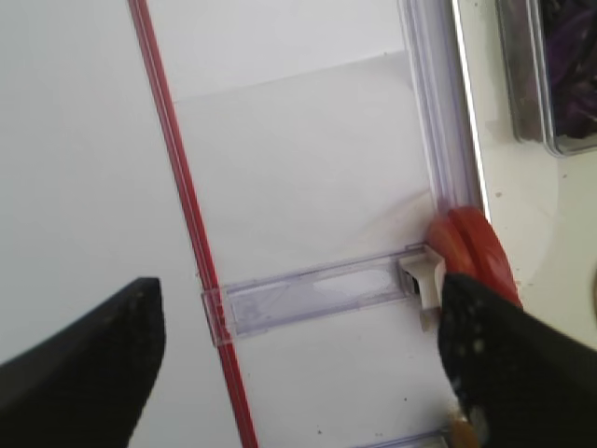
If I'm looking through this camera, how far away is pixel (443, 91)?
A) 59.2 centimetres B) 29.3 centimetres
B
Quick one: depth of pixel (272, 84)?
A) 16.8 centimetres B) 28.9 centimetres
B
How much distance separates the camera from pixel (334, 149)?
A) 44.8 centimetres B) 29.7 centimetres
B
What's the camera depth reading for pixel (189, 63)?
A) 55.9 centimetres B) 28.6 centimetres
B
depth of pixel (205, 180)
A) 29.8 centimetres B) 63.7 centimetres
A
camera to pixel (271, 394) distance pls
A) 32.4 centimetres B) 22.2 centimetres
A
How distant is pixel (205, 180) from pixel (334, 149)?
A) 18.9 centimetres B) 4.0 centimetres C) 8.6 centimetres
C
